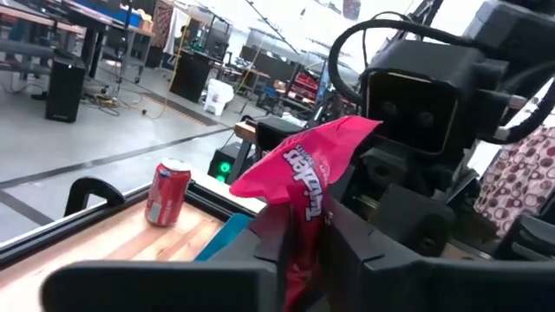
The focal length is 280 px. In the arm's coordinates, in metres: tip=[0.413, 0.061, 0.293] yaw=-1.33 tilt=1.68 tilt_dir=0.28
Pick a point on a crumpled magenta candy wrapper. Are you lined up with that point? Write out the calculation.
Crumpled magenta candy wrapper: pixel (303, 187)
Where the gripper would land if lowered vertically: (305, 207)
Error right in the picture ≈ -0.008 m
Error up in the picture ≈ -0.021 m, after correcting for the viewing angle (in raw pixels, the point is above the landing spot)
Picture right, in the arm's axes = (cos(yaw), sin(yaw)) = (cos(-1.33), sin(-1.33)) = (0.238, -0.971)
Picture up, in the arm's axes = (-sin(yaw), cos(yaw)) = (0.971, 0.238)
Move = error right · picture right + error up · picture up = -0.008 · (0.238, -0.971) + (-0.021) · (0.971, 0.238) = (-0.022, 0.003) m
Goal = tip + move = (0.413, 0.061) + (-0.022, 0.003) = (0.391, 0.064) m
Distance to move = √((-0.022)² + 0.003²) = 0.022 m
Lined up (within 0.02 m)? 0.022 ≥ 0.02, so no
